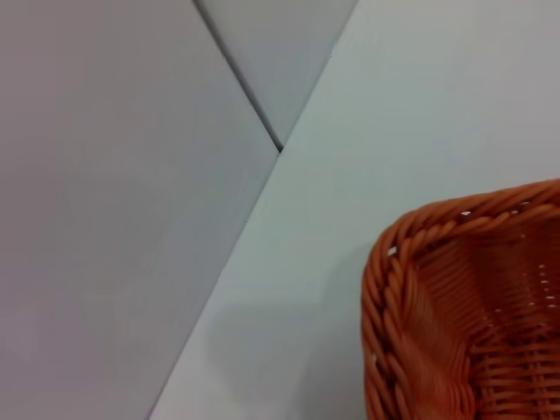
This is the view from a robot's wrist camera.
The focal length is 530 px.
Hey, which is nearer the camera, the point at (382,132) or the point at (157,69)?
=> The point at (157,69).
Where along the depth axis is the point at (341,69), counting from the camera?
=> 35.7 cm.
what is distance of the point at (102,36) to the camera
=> 18.8 cm.
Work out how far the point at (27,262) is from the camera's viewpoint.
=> 18.8 cm.
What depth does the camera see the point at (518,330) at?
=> 25.0 cm.
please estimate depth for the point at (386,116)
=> 33.5 cm.
